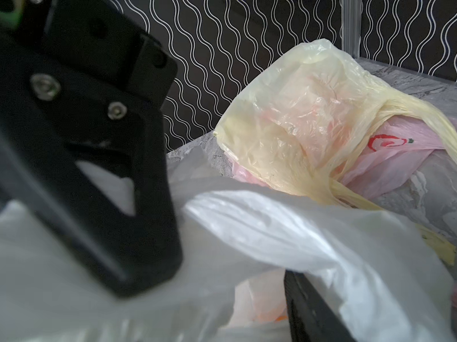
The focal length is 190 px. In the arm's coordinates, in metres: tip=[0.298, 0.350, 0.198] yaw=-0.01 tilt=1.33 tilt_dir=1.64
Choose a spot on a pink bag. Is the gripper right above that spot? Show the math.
Pink bag: pixel (385, 160)
Spot straight below the gripper: below the image
Gap right in the image ≈ 0.200 m
Gap up in the image ≈ 0.208 m
Image right, in the arm's axes = (cos(yaw), sin(yaw)) = (cos(-0.01), sin(-0.01)) = (1.000, -0.010)
Image up, in the arm's axes = (-sin(yaw), cos(yaw)) = (0.010, 1.000)
Move = gap right × image right + gap up × image up = 0.200 × (1.000, -0.010) + 0.208 × (0.010, 1.000) = (0.202, 0.206) m
Goal = tip + move = (0.298, 0.350) + (0.202, 0.206) = (0.500, 0.556) m
Distance to move = √(0.202² + 0.206²) = 0.289 m
Lined up (within 0.02 m)? 0.289 ≥ 0.02, so no
